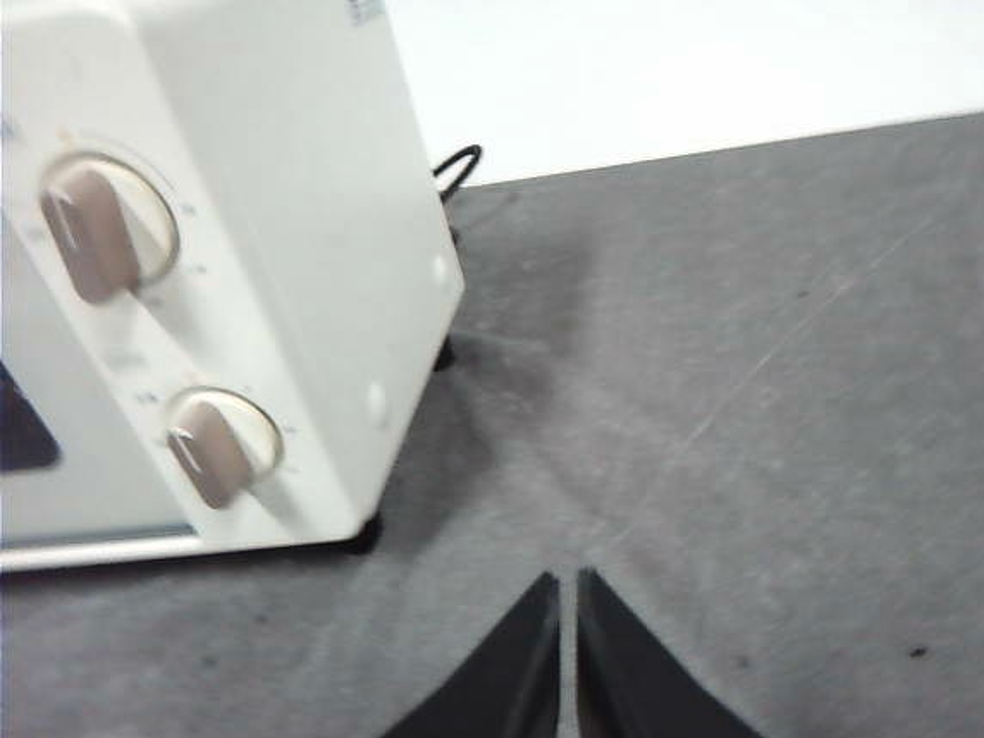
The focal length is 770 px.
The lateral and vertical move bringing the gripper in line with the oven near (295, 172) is 0.089 meters to the left and 0.052 meters up.
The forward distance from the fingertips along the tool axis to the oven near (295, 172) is 0.164 meters.
